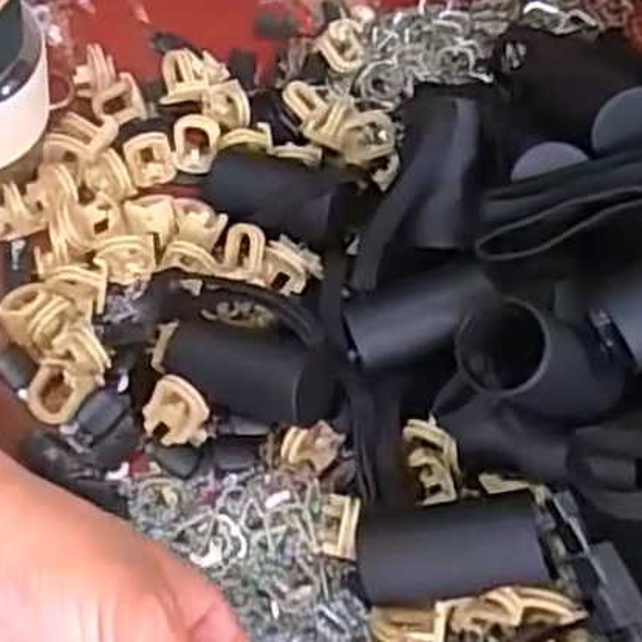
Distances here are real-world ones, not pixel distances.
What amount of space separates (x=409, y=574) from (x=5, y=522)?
142mm

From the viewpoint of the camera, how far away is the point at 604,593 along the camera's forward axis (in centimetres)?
32.5

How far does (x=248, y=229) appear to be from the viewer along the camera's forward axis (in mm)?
389

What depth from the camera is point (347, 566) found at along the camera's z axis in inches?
13.88

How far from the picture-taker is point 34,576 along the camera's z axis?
24.1cm

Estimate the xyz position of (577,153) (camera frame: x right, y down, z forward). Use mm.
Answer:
(94, -63, 342)

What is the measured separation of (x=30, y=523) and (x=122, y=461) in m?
0.11

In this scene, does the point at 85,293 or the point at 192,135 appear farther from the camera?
the point at 192,135

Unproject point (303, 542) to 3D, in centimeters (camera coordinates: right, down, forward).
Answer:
(-0.8, 8.2, 35.5)

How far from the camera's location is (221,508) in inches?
13.99

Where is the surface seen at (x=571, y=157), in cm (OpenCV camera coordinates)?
(9.2, -6.2, 34.3)

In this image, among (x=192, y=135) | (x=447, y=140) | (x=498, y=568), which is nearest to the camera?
(x=498, y=568)

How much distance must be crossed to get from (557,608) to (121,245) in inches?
8.25

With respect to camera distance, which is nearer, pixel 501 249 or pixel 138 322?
pixel 501 249

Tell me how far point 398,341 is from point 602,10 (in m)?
0.27

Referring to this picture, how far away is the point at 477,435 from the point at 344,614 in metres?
0.08

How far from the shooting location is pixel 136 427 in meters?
0.36

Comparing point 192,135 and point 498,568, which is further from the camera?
point 192,135

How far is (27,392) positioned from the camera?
363 mm

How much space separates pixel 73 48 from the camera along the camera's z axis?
0.44 m

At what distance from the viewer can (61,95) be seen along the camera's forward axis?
43.3 cm

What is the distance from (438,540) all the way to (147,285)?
152 millimetres

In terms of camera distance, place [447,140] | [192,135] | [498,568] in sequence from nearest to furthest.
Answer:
[498,568] < [447,140] < [192,135]
